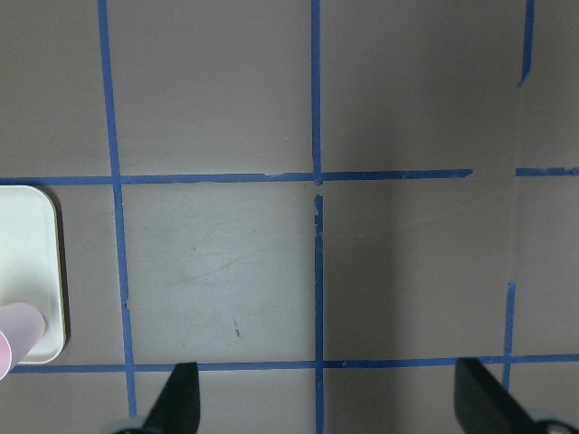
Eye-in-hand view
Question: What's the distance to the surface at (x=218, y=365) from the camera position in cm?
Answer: 53.6cm

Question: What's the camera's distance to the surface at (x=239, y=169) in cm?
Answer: 49.9cm

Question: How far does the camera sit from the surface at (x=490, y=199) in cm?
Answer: 50.8cm

